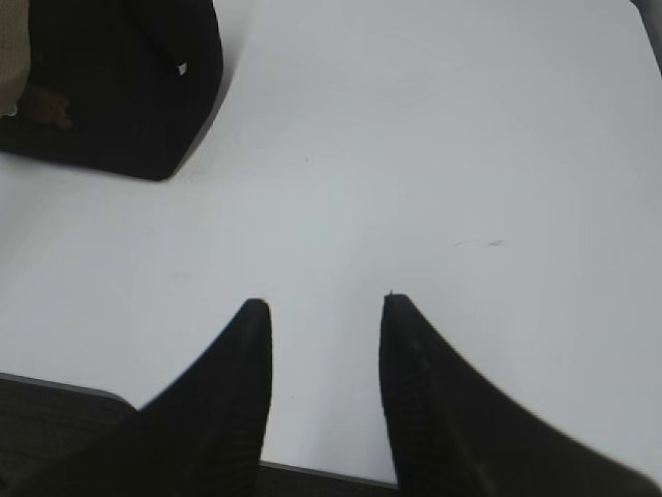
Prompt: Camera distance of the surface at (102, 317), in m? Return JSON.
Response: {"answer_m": 0.363}

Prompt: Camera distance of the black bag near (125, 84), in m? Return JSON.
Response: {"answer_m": 0.384}

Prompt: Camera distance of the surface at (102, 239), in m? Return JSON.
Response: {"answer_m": 0.401}

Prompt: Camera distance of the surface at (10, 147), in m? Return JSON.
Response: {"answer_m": 0.436}

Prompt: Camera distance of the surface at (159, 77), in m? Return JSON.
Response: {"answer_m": 0.401}

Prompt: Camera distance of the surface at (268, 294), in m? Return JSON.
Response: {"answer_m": 0.375}

